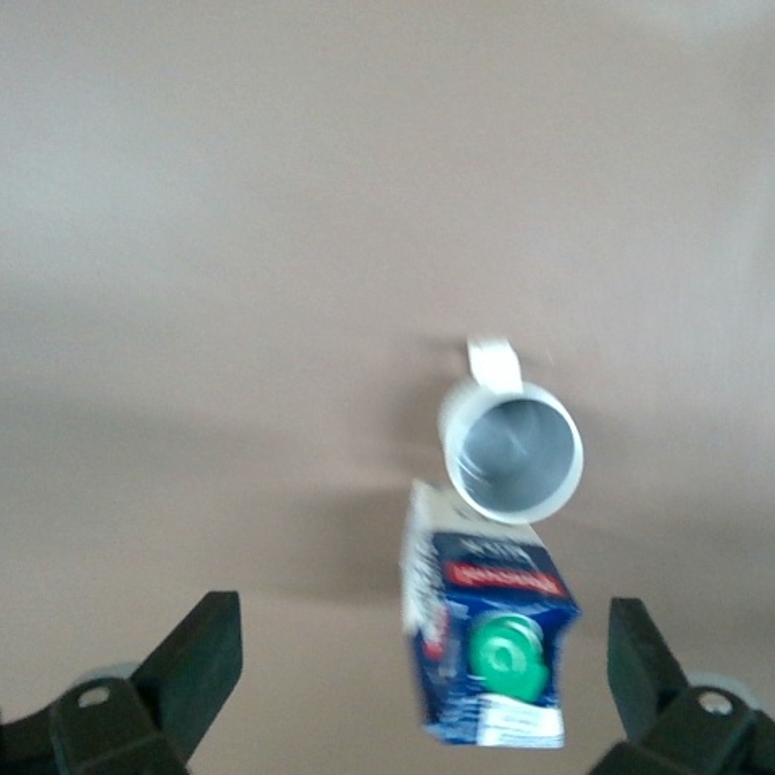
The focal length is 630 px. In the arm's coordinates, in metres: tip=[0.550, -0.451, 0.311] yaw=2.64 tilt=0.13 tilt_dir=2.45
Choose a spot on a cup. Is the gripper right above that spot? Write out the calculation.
Cup: at (511, 452)
Going straight down, the gripper lands at: (399, 432)
Gap right in the picture ≈ 0.084 m
Gap up in the picture ≈ -0.018 m
Picture right, in the arm's axes = (cos(yaw), sin(yaw)) = (cos(2.64), sin(2.64)) = (-0.877, 0.481)
Picture up, in the arm's axes = (-sin(yaw), cos(yaw)) = (-0.481, -0.877)
Move = gap right · picture right + gap up · picture up = 0.084 · (-0.877, 0.481) + (-0.018) · (-0.481, -0.877) = (-0.065, 0.056) m
New position = tip + move = (0.550, -0.451) + (-0.065, 0.056) = (0.485, -0.395) m
Length of the move = √((-0.065)² + 0.056²) = 0.086 m
Lined up (within 0.02 m)? 0.086 ≥ 0.02, so no
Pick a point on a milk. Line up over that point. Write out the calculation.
Milk: at (493, 645)
Going straight down, the gripper lands at: (399, 432)
Gap right in the picture ≈ 0.037 m
Gap up in the picture ≈ -0.070 m
Picture right, in the arm's axes = (cos(yaw), sin(yaw)) = (cos(2.64), sin(2.64)) = (-0.877, 0.481)
Picture up, in the arm's axes = (-sin(yaw), cos(yaw)) = (-0.481, -0.877)
Move = gap right · picture right + gap up · picture up = 0.037 · (-0.877, 0.481) + (-0.070) · (-0.481, -0.877) = (0.001, 0.079) m
New position = tip + move = (0.550, -0.451) + (0.001, 0.079) = (0.551, -0.372) m
Length of the move = √(0.001² + 0.079²) = 0.079 m
Lined up before moving (within 0.02 m)? 0.079 ≥ 0.02, so no
